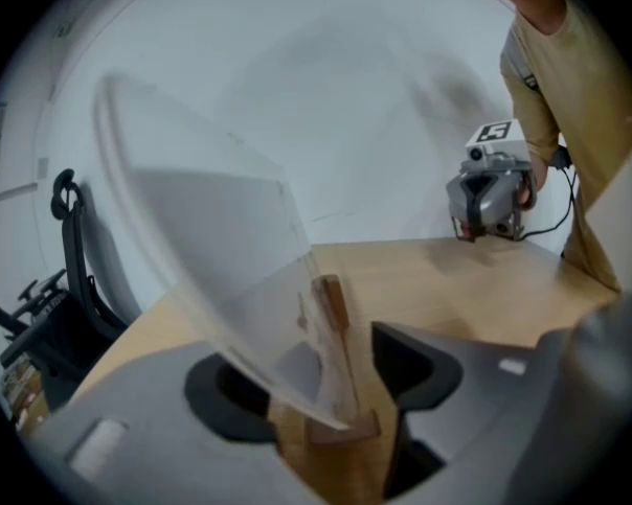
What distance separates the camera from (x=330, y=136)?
1.090 ft

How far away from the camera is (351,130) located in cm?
32.3

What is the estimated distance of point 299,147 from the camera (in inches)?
13.63

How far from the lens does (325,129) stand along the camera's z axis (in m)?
0.326

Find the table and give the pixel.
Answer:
(471, 287)

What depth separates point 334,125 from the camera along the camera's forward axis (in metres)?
0.322

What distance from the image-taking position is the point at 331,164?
358 millimetres
